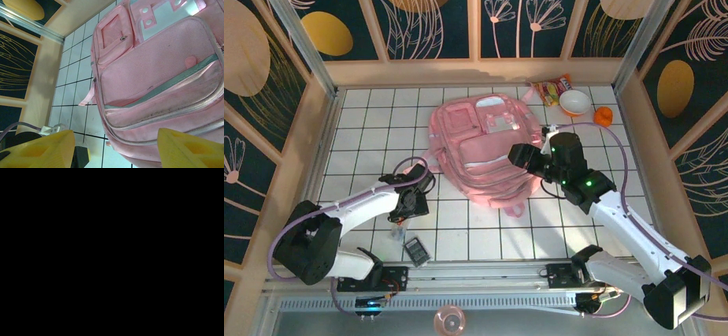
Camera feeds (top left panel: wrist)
camera-to-student bag at pixel column 157, row 70 distance:
23.0 centimetres.
the student bag at pixel column 157, row 70 to pixel column 158, row 96 straight line:
4.6 centimetres.
camera depth of pixel column 13, row 77:
67.0 centimetres.
pixel column 165, row 11 depth value:
26.4 centimetres.
closer: pixel column 117, row 56 or pixel column 63, row 63:
Pixel column 117, row 56.
